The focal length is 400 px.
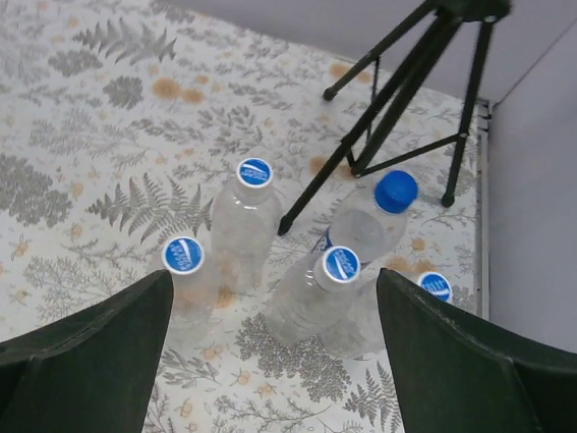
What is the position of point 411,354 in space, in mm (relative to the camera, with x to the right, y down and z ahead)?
(34, 38, 111)

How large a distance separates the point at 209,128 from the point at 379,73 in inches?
12.76

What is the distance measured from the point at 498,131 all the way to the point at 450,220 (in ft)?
0.737

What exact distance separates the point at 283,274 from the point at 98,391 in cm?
42.4

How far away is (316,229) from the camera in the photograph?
545 millimetres

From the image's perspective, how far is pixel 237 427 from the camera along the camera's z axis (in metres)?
0.420

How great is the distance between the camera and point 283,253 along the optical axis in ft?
1.706

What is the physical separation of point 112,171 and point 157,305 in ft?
1.462

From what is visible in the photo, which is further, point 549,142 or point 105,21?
point 105,21

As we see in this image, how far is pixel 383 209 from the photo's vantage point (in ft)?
1.058

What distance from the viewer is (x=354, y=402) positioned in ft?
1.493

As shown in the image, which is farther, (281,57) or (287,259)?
(281,57)

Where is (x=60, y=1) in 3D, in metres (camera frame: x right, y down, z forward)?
(-0.367, -0.345, 0.636)

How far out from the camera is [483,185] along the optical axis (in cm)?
65.4

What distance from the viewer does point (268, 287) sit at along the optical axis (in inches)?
19.51

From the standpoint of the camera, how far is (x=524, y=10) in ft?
1.954

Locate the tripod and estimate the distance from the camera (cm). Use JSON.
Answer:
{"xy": [410, 70], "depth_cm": 37.1}

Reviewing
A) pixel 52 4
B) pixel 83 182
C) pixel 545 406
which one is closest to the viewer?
pixel 545 406
